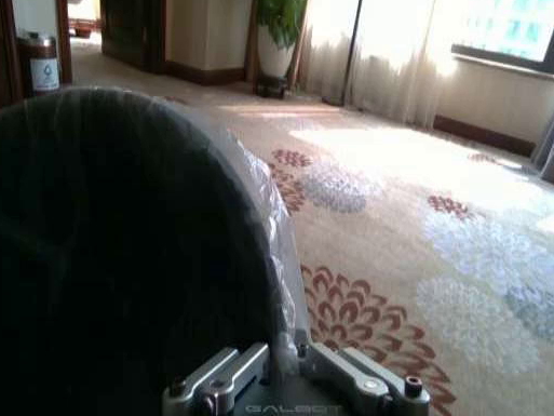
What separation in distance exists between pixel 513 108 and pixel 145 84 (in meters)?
2.95

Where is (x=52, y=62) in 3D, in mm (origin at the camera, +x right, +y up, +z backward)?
(-1223, 594, -1871)

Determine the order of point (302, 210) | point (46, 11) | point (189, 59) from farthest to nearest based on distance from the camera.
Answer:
1. point (189, 59)
2. point (46, 11)
3. point (302, 210)

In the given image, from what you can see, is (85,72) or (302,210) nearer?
(302,210)

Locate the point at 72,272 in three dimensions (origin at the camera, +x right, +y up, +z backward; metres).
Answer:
(-0.129, -0.031, -0.215)

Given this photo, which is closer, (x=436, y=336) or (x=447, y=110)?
(x=436, y=336)

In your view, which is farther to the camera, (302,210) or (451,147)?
(451,147)

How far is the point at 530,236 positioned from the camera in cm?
161.7

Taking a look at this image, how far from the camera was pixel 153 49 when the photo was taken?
3.08 meters

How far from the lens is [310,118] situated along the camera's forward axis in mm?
2732

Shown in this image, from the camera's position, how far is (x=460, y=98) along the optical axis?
3.09 metres

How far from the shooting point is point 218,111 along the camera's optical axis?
95.53 inches

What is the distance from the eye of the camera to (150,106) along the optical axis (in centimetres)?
20.2

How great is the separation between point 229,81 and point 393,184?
6.614 ft

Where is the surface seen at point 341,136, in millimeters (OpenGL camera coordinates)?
(440, 365, -2448)

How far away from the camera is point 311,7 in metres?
3.42

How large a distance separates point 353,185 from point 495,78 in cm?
197.4

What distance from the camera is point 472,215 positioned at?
5.586 ft

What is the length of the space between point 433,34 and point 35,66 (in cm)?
288.6

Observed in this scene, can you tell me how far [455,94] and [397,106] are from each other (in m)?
0.47

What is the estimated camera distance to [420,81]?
10.271ft

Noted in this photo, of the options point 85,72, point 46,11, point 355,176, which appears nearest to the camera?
point 355,176

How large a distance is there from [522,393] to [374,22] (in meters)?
2.84
